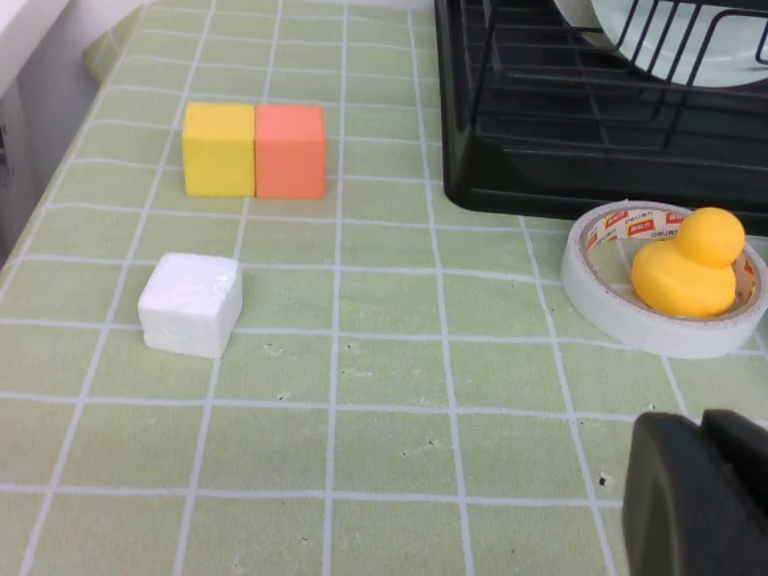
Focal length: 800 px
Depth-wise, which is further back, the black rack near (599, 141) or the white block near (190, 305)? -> black rack
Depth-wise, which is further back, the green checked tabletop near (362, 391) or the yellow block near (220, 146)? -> yellow block
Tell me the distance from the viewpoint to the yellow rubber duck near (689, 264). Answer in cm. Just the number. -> 36
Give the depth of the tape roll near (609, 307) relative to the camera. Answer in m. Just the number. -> 0.35
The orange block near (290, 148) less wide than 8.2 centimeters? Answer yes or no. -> Yes.
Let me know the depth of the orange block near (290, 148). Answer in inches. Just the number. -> 16
